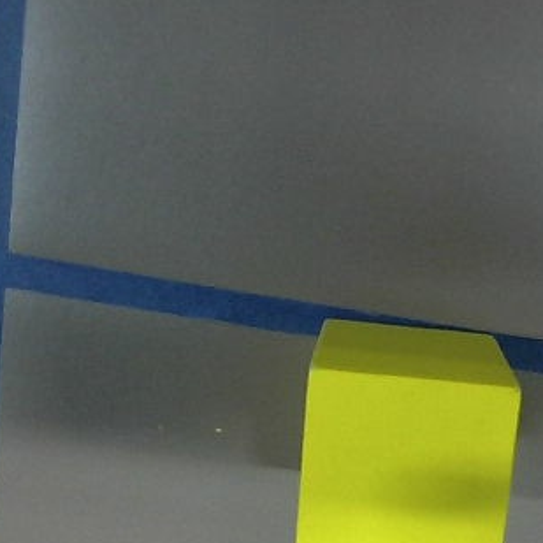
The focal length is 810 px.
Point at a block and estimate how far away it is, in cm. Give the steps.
Position in the image: (408, 450)
Endpoints: (303, 440), (513, 459)
Size in pixels = √((513 − 303)² + (459 − 440)²) = 211 px
Actual size ≈ 4.7 cm
Depth = focal length × actual size ÷ size in pixels = 810 × 4.7 ÷ 211 = 18.0 cm
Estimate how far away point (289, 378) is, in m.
0.238
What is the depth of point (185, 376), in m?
0.238
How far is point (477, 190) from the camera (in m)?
0.227
